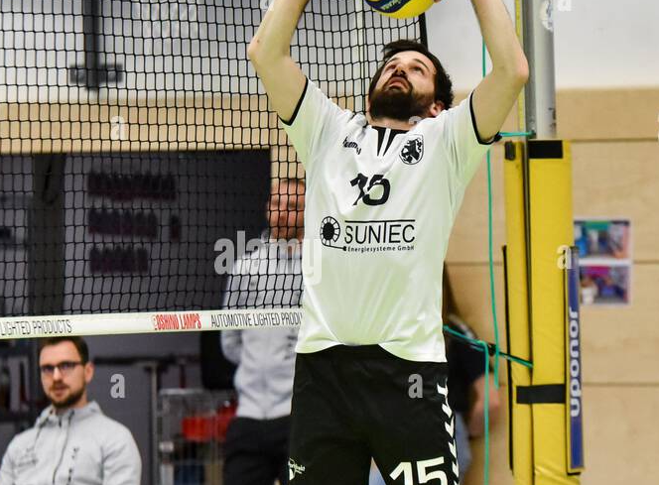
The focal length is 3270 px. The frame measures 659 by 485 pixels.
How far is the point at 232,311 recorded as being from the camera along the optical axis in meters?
12.3

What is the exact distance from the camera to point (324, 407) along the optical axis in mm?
10376

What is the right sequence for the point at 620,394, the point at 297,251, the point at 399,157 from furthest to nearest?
the point at 620,394
the point at 297,251
the point at 399,157

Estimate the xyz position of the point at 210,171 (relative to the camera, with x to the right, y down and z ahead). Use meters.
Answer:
(-0.75, -0.45, 20.60)

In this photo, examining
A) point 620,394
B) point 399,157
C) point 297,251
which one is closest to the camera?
point 399,157

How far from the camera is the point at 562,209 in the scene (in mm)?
11529

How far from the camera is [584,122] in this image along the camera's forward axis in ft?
60.0

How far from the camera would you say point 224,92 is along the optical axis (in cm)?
1678

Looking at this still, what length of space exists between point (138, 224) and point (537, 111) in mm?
9230

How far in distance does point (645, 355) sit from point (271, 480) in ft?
7.72

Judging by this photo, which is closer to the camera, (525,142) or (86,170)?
(525,142)

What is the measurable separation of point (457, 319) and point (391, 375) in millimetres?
7317

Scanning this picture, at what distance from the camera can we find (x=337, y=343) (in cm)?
1038

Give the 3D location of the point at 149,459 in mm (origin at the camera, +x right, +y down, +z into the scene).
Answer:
(-1093, 1319, 19821)

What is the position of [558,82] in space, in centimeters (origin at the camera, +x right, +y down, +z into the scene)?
(128, -89, 1833)

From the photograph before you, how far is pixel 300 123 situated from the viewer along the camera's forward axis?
10767mm

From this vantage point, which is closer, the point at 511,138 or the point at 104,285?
the point at 511,138

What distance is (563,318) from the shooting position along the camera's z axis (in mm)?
11483

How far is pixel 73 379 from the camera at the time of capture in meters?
14.8

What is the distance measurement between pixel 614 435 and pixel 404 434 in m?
8.04

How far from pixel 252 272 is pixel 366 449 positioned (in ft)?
14.4

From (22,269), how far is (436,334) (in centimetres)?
1070

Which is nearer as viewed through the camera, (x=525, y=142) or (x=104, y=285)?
(x=525, y=142)
